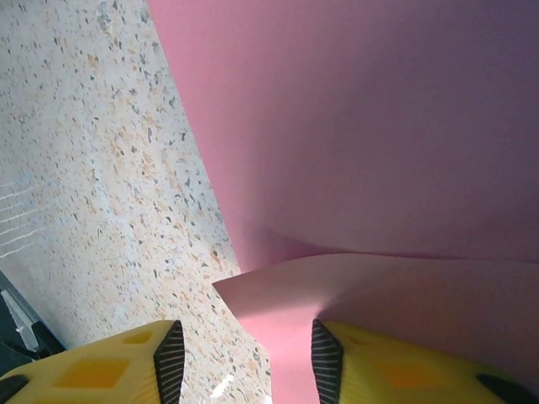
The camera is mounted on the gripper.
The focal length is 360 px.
* **the sheet located at (364, 116) side relative to gripper (left/right):** right
* **the sheet located at (364, 116) depth from viewpoint (centimetres):** 6.4
